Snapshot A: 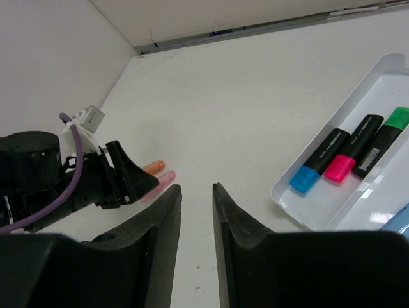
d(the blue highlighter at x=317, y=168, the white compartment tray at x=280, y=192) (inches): 2.3
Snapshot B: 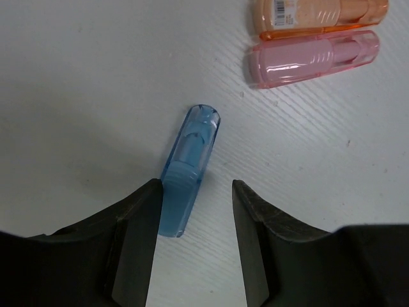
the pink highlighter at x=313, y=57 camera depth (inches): 6.0
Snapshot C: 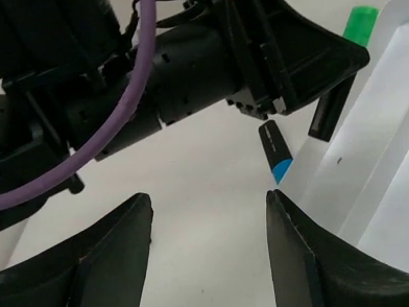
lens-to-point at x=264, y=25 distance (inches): 9.3
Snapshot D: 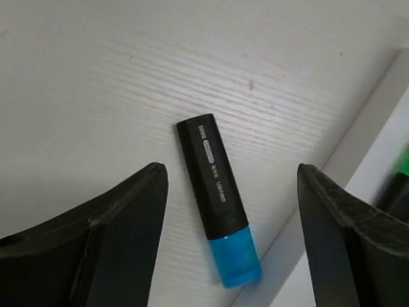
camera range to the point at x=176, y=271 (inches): 9.2
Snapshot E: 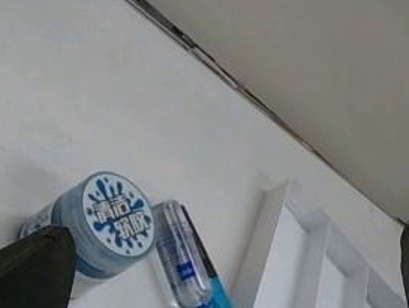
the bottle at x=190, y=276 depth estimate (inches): 18.7
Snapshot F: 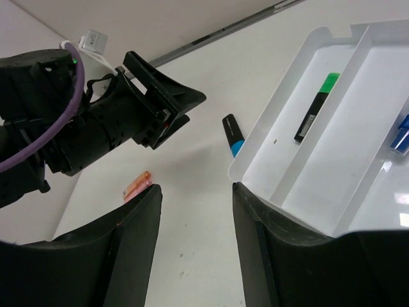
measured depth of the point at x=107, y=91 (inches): 11.9
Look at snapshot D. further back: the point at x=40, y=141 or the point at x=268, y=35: point at x=268, y=35
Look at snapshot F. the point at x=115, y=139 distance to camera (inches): 11.2
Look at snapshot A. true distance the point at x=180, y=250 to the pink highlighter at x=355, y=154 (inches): 11.2
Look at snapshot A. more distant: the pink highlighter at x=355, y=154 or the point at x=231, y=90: point at x=231, y=90
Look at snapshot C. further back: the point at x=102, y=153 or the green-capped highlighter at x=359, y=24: green-capped highlighter at x=359, y=24
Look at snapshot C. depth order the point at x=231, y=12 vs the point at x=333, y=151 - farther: point at x=333, y=151
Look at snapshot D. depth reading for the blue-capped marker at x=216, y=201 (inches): 8.8
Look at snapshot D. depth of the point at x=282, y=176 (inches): 9.9
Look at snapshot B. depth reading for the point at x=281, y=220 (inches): 3.3
